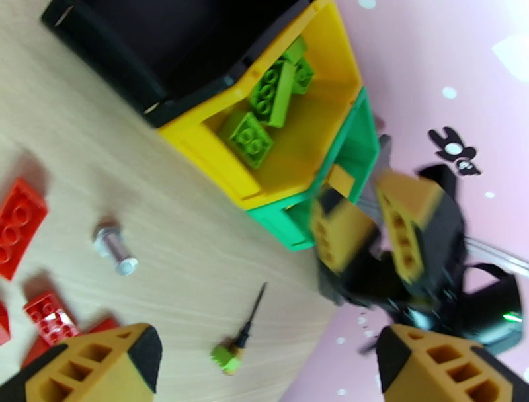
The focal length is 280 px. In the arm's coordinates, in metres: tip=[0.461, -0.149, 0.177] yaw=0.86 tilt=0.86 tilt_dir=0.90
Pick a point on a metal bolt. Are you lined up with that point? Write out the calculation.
Metal bolt: pixel (109, 244)
Spot straight below the gripper: (105, 207)
Error right in the image ~ -0.010 m
Error up in the image ~ -0.019 m
Image right, in the arm's axes = (cos(yaw), sin(yaw)) = (cos(0.86), sin(0.86)) = (0.652, 0.758)
Image up, in the arm's axes = (-sin(yaw), cos(yaw)) = (-0.758, 0.652)
Move = error right * image right + error up * image up = -0.010 * (0.652, 0.758) + (-0.019) * (-0.758, 0.652) = (0.008, -0.020) m
Goal = tip + move = (0.461, -0.149) + (0.008, -0.020) = (0.469, -0.169) m
Distance to move = sqrt(0.008**2 + (-0.020)**2) = 0.022 m
Lined up (within 0.02 m)? 0.022 >= 0.02, so no
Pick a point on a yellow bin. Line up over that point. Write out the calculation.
Yellow bin: pixel (318, 112)
Spot straight below the gripper: (105, 207)
Error right in the image ~ 0.201 m
Error up in the image ~ 0.053 m
Image right, in the arm's axes = (cos(yaw), sin(yaw)) = (cos(0.86), sin(0.86)) = (0.652, 0.758)
Image up, in the arm's axes = (-sin(yaw), cos(yaw)) = (-0.758, 0.652)
Move = error right * image right + error up * image up = 0.201 * (0.652, 0.758) + 0.053 * (-0.758, 0.652) = (0.091, 0.187) m
Goal = tip + move = (0.461, -0.149) + (0.091, 0.187) = (0.552, 0.038) m
Distance to move = sqrt(0.091**2 + 0.187**2) = 0.208 m
Already lined up (within 0.02 m)? 0.208 >= 0.02, so no
